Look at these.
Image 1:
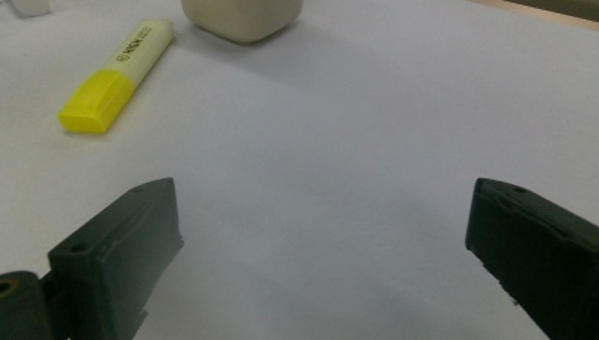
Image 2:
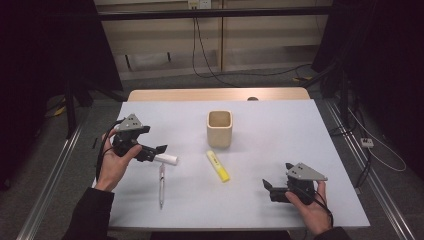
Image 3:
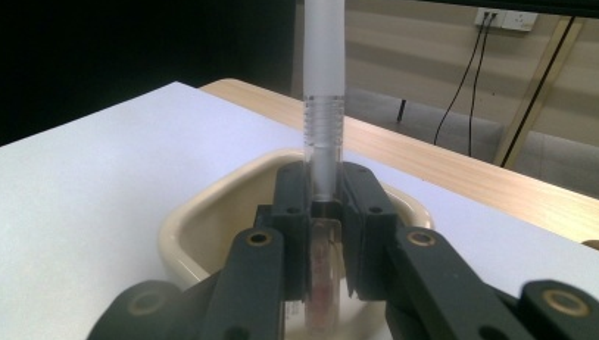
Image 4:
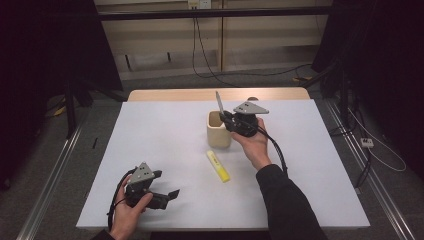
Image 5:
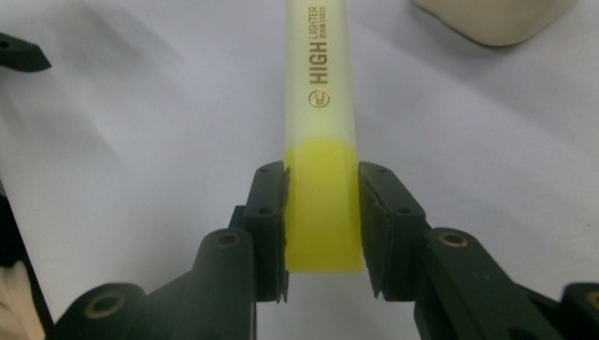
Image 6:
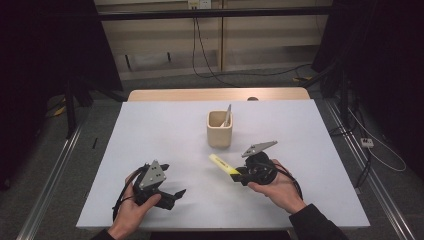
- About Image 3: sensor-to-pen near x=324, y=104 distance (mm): 90
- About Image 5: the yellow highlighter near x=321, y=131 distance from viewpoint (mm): 89
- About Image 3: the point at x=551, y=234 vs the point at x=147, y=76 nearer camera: point at x=551, y=234
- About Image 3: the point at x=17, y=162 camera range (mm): 330
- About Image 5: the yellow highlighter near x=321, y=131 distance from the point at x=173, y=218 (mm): 117
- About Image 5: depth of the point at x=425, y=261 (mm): 66
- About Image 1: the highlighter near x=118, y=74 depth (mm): 185
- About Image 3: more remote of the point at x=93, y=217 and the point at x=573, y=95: point at x=573, y=95
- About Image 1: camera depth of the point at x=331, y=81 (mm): 219
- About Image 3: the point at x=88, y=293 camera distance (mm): 209
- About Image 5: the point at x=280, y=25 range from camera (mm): 213
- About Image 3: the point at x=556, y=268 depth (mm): 225
